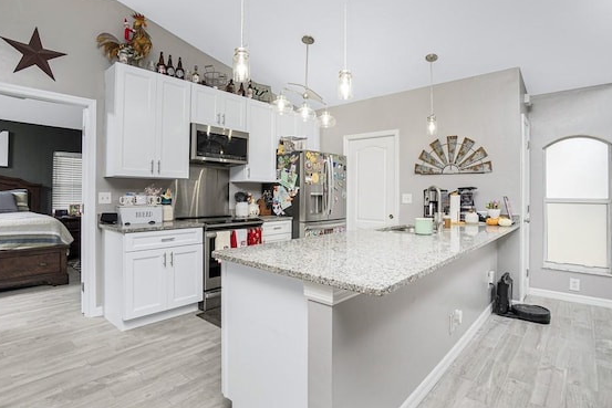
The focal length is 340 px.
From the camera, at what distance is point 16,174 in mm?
5659

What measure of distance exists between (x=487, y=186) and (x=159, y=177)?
352 centimetres

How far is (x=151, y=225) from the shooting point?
3.23 metres

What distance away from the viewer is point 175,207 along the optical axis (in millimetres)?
3843

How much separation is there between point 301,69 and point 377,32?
117 centimetres

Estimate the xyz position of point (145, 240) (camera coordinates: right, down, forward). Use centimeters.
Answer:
(-142, 32, 300)

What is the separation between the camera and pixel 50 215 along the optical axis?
5926 millimetres

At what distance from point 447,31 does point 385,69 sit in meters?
0.88

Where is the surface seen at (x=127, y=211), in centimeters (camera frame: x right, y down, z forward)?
(-166, 7, 314)

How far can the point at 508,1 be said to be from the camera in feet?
8.83

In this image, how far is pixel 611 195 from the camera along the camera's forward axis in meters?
3.71

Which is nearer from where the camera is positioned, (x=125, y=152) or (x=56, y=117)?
(x=125, y=152)

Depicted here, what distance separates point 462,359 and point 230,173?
10.5 feet

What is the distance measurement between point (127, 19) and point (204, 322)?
10.2ft

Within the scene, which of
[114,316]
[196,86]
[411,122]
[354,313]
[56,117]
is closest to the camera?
[354,313]

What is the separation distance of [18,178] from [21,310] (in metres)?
3.34

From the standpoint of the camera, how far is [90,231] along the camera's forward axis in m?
3.23

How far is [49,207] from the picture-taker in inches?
235

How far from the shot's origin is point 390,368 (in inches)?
66.8

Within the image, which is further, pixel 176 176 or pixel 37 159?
pixel 37 159

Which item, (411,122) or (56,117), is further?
(56,117)

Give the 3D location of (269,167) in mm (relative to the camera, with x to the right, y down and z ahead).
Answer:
(-486, -486, 4472)

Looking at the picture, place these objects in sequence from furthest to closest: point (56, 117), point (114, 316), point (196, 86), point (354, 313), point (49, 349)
point (56, 117) → point (196, 86) → point (114, 316) → point (49, 349) → point (354, 313)
